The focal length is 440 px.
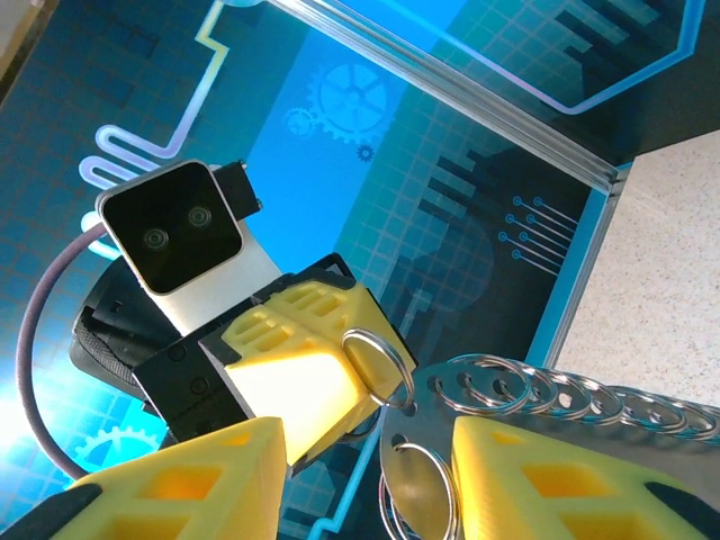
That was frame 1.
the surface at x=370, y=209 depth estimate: 0.76m
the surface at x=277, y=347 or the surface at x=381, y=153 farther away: The surface at x=381, y=153
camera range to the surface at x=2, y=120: 0.63m
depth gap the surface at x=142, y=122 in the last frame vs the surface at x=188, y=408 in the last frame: 0.51m
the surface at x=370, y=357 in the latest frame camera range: 0.11m
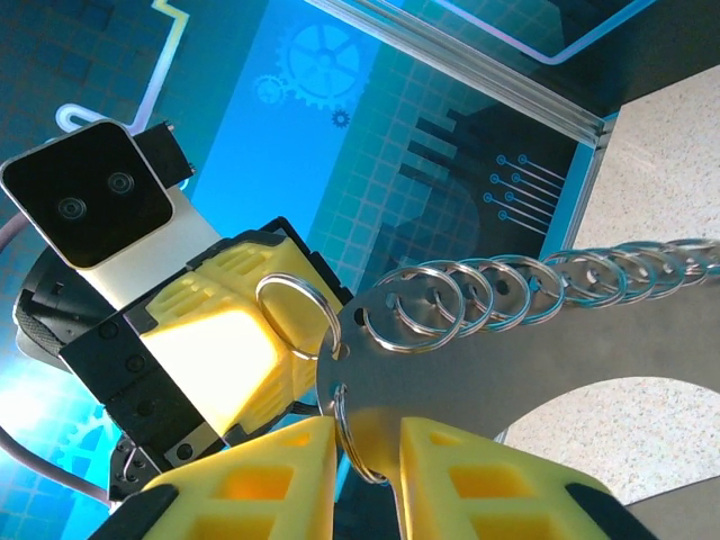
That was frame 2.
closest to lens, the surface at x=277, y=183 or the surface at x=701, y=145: The surface at x=701, y=145
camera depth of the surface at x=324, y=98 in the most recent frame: 0.72m
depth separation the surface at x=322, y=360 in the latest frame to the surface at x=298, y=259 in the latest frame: 0.03m
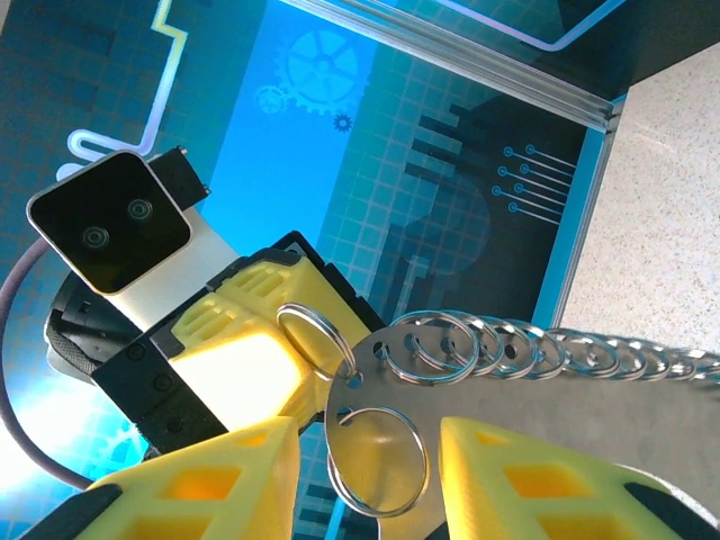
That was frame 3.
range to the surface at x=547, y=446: 0.07m
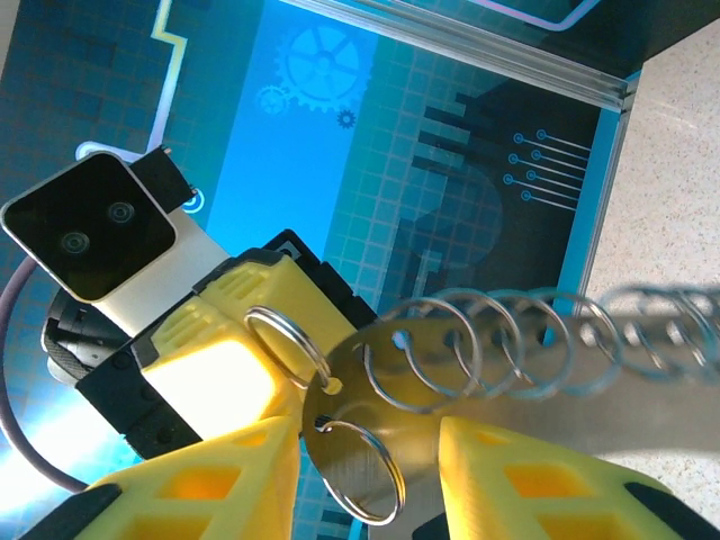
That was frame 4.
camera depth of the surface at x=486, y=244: 0.76m
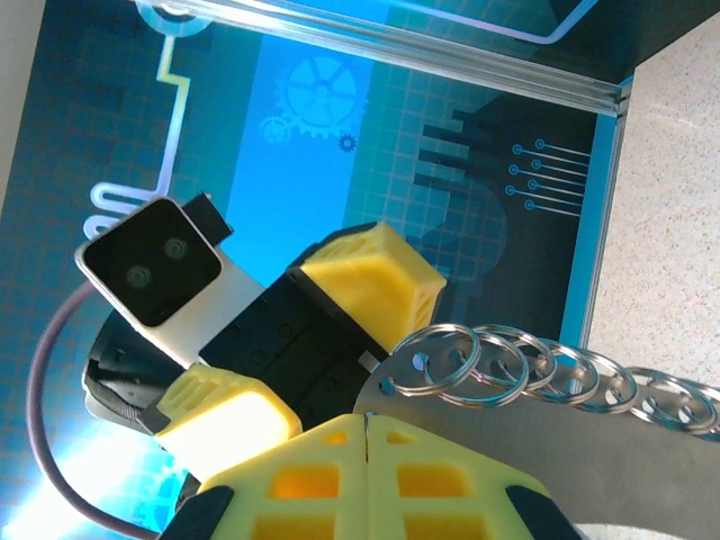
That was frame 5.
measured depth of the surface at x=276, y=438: 0.11m
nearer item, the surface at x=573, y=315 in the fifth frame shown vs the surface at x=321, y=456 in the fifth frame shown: The surface at x=321, y=456 in the fifth frame shown
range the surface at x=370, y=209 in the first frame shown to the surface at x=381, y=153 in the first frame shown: 0.10m
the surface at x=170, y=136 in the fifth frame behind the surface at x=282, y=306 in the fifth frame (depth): 0.52m
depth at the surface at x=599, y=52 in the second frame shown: 0.64m
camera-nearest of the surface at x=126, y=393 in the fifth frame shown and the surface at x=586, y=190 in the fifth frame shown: The surface at x=126, y=393 in the fifth frame shown
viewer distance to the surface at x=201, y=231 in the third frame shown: 0.18m
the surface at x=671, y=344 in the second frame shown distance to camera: 0.13m
